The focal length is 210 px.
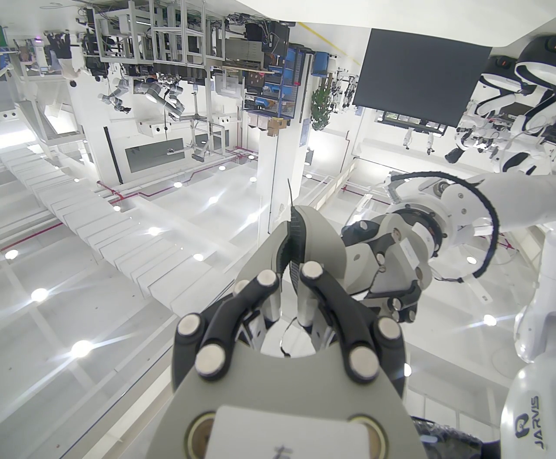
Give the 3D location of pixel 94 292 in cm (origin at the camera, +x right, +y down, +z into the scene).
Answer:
(-307.1, 117.6, 295.5)

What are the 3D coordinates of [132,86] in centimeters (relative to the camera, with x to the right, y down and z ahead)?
(-266.3, -220.8, 324.0)

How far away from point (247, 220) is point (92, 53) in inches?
159.34

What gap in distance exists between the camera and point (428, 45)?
122.2 cm

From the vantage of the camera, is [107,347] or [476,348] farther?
[476,348]

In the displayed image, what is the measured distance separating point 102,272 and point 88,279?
0.21 meters

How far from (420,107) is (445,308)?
4.00 metres

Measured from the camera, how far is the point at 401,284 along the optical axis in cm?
16.5

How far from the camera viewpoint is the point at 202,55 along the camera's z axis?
10.106 feet

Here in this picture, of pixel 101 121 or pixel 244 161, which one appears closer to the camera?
pixel 101 121

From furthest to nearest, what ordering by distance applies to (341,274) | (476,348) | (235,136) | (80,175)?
(235,136), (80,175), (476,348), (341,274)

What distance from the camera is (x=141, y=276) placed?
3.10m

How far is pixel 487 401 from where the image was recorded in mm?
2938

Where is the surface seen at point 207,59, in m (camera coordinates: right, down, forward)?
(-1.403, -2.678, 3.363)

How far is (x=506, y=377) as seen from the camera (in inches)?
118.16

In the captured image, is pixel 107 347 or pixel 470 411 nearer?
pixel 107 347

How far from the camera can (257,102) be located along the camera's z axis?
4.11 meters

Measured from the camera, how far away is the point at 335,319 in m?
0.07

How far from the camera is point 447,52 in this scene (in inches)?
47.69

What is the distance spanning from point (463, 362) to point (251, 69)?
6036 millimetres

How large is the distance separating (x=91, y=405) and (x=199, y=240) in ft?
8.93

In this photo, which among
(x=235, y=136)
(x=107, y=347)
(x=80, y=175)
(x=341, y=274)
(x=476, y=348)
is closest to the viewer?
(x=341, y=274)

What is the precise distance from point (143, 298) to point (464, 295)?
5842 millimetres
